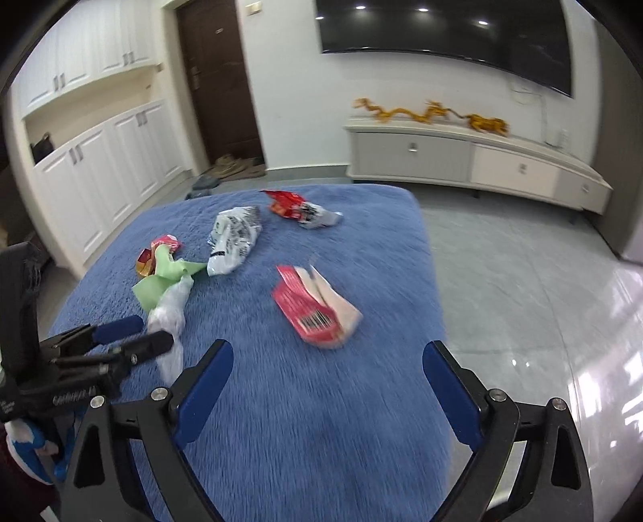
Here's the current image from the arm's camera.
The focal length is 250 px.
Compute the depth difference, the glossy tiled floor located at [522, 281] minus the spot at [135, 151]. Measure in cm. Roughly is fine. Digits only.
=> -64
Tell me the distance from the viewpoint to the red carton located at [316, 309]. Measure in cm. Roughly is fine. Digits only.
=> 19
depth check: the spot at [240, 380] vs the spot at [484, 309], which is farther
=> spot at [484, 309]
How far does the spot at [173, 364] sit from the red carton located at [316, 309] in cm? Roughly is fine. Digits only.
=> 13
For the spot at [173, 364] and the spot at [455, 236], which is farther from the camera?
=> spot at [455, 236]
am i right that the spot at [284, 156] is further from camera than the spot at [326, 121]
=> Yes.
